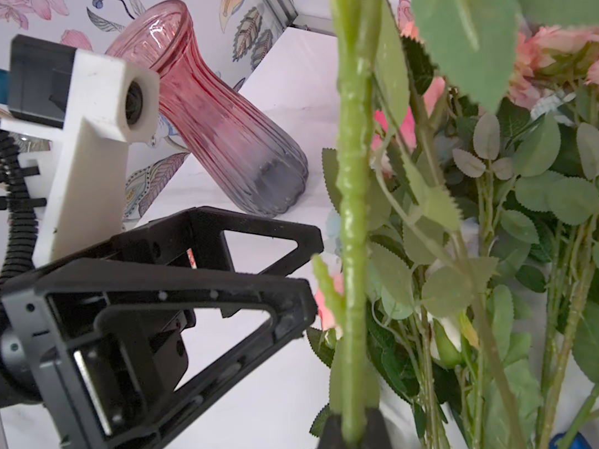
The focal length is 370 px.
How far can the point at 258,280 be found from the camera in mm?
134

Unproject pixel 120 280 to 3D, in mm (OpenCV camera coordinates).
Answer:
(-57, 17, 130)

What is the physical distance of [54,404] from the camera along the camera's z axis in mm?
129

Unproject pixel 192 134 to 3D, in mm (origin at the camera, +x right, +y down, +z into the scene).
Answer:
(-100, -80, 375)

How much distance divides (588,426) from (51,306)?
28.9cm

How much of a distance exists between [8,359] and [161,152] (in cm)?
55.2

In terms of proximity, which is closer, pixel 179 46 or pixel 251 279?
pixel 251 279

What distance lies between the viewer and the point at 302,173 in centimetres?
45.6

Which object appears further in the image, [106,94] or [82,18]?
[82,18]

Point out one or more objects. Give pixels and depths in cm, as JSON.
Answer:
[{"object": "green stem", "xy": [352, 199], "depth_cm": 7.3}]

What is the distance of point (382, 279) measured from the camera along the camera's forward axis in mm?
271

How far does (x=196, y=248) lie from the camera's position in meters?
0.23

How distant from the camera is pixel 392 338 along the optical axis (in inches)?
11.10

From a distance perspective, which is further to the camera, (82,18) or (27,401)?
(82,18)

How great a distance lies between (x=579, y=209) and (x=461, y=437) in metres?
0.18

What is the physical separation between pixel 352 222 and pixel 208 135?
32.8 centimetres

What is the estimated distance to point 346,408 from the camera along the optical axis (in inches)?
3.10

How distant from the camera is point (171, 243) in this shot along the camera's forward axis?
20.5 centimetres
